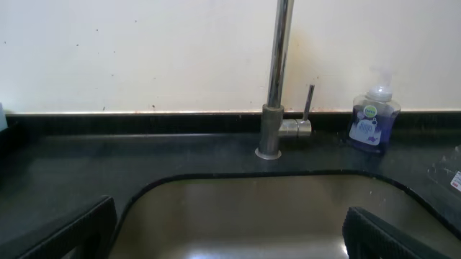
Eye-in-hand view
(1) Is the left half of the image free of the soap bottle seen at column 377, row 110?
(A) no (B) yes
Solution: (B) yes
(2) Put a dot at the midpoint of the faucet and the soap bottle seen at column 377, row 110: is the soap bottle seen at column 377, row 110 to the dot's left or right?
(A) right (B) left
Solution: (A) right
(3) Someone who gets it wrong says the faucet is on which side of the gripper in the camera view, left or right?
(A) right (B) left
Solution: (B) left
